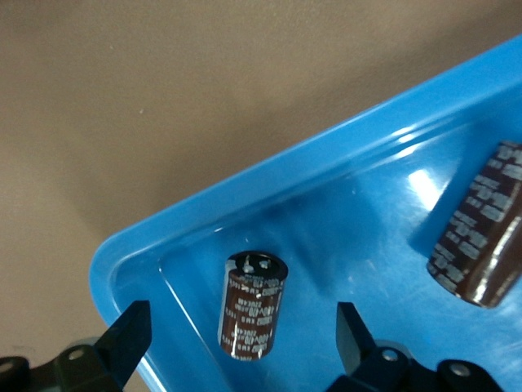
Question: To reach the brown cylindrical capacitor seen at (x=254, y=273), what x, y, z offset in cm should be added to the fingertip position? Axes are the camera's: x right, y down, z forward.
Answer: (0.6, -2.8, -2.0)

